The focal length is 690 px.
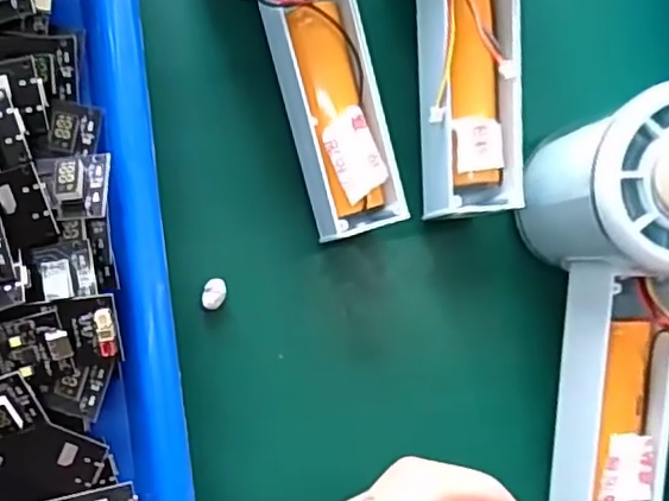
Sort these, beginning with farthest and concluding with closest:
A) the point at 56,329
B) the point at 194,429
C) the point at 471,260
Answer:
the point at 471,260 > the point at 194,429 > the point at 56,329

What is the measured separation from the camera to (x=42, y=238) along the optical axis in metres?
0.21

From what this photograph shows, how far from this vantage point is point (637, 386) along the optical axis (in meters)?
0.27

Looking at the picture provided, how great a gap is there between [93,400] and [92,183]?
2.89 inches

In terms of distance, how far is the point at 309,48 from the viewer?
0.26 m

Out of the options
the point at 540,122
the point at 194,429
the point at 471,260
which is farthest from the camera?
the point at 540,122

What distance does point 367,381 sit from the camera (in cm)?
27.7

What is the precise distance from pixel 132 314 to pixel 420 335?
0.380 feet

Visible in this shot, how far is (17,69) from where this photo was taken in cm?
22.5

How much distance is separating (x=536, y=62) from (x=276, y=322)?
0.524ft

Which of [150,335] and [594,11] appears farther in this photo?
[594,11]

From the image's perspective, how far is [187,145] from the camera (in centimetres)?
27.6

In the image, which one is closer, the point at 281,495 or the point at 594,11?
the point at 281,495

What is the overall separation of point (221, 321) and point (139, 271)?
0.05 meters

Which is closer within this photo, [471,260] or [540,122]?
[471,260]

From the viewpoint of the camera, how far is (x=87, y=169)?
8.66 inches

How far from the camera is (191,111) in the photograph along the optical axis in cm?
27.8

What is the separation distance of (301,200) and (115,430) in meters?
0.11

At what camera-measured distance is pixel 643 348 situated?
26.6 centimetres

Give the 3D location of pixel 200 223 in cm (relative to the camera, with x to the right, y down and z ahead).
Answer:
(-5.3, -1.0, 26.9)

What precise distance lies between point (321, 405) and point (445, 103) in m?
0.12

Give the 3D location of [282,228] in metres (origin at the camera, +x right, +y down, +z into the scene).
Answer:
(-0.021, -0.008, 0.273)

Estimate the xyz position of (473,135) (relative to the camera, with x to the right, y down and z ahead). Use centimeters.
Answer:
(4.4, -3.7, 26.4)
